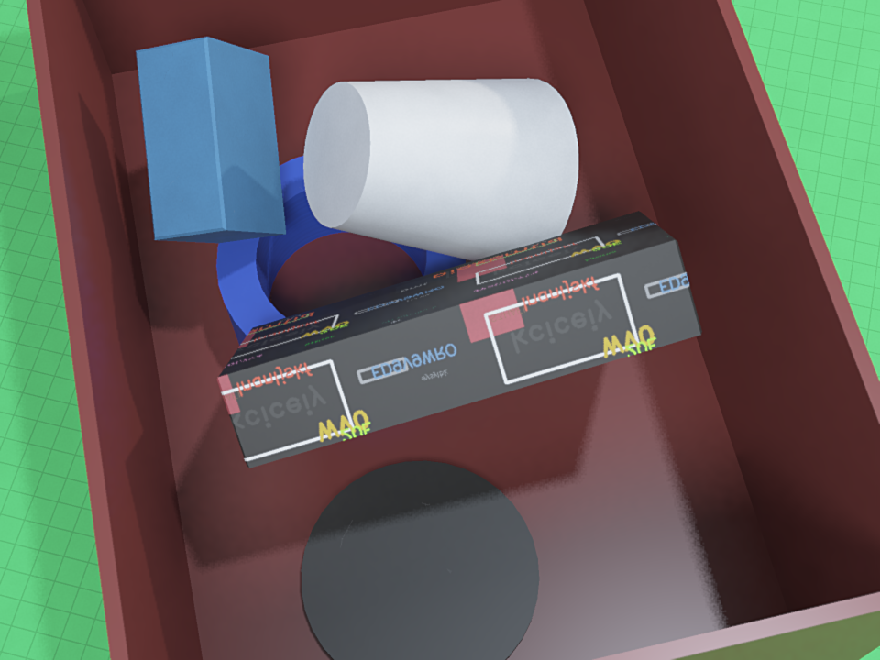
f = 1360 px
> Can the hand, opened 4.1 centimetres, get around the cup? Return JSON.
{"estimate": false}
> How long is the cup in actual size? Answer in cm. Return JSON.
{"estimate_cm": 11.2}
> Estimate how far from the lens the cup is. Answer in cm. Return JSON.
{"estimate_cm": 52.5}
